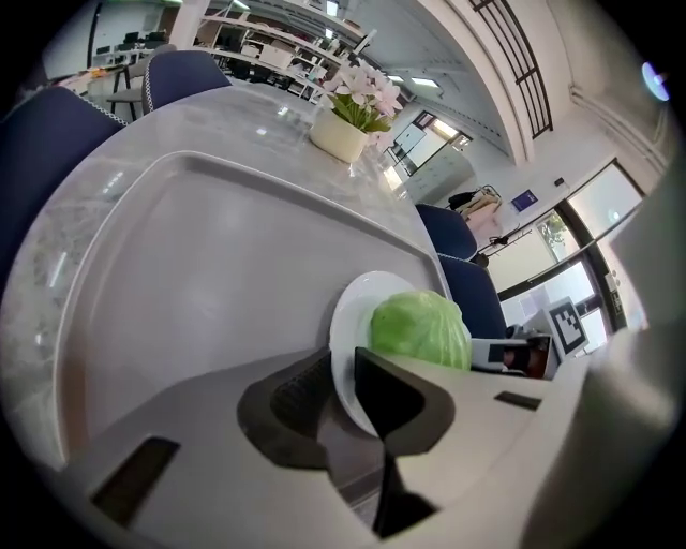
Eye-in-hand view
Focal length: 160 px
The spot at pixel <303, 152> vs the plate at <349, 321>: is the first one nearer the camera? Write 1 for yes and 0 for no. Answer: 0
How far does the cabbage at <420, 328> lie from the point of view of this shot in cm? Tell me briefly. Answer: Estimated at 10.7 cm.
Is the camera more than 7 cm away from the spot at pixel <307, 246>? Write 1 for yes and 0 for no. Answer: 1
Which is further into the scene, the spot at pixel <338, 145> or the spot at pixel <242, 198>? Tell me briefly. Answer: It would be the spot at pixel <338, 145>.
